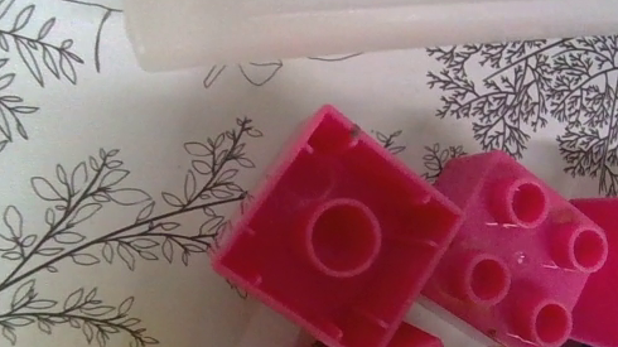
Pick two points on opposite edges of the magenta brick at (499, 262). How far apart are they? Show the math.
True size ≈ 2.9 cm
Opposite edges: (464, 320), (547, 185)
Size in pixels = √((547 − 464)² + (320 − 185)²) = 158 px
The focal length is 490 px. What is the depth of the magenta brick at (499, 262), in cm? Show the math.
Depth = focal length × true size ÷ size in pixels = 490 × 2.9 ÷ 158 = 9.0 cm
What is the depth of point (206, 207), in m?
0.096
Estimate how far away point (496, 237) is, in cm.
9.1
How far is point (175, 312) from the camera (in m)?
0.094
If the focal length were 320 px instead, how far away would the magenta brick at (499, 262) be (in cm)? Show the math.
Depth = focal length × true size ÷ size in pixels = 320 × 2.9 ÷ 158 = 5.9 cm
